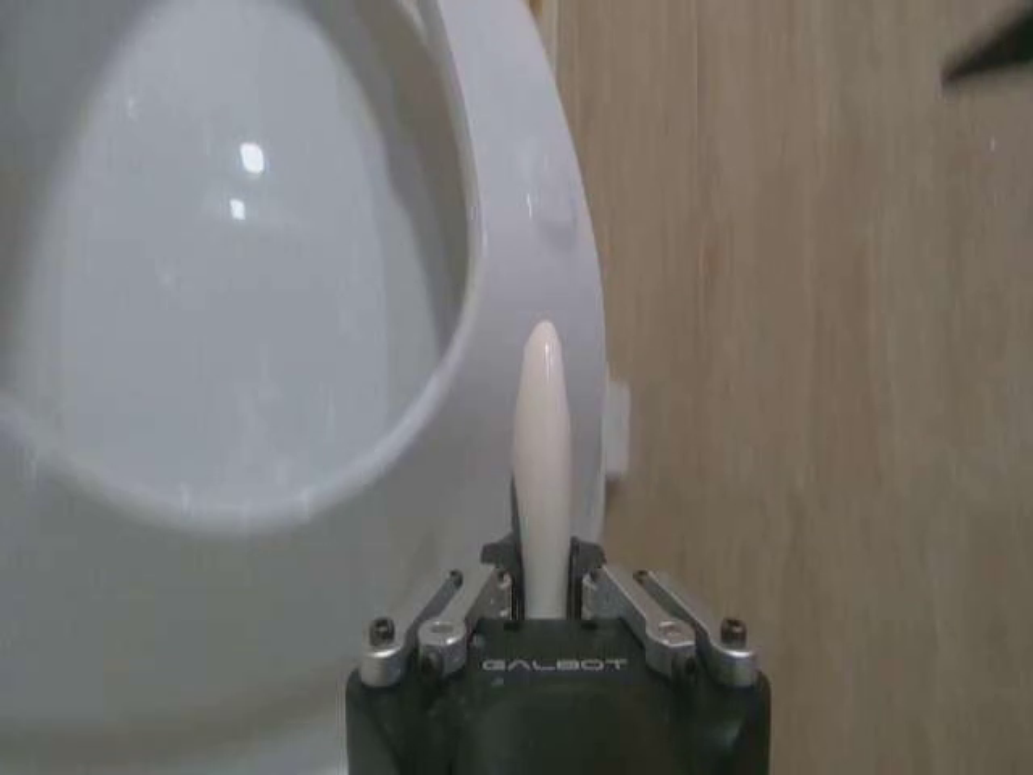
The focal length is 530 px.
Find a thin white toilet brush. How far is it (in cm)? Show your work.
Location: (539, 469)
Endpoints: (514, 470), (572, 470)
Size in the image = 572 - 514 = 58 px
Physical size: about 2.0 cm
Depth = focal length * physical size / size in the image = 530 * 2.0 / 58 = 18.3 cm
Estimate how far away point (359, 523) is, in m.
0.225
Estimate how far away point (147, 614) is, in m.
0.193
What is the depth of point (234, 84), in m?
0.291
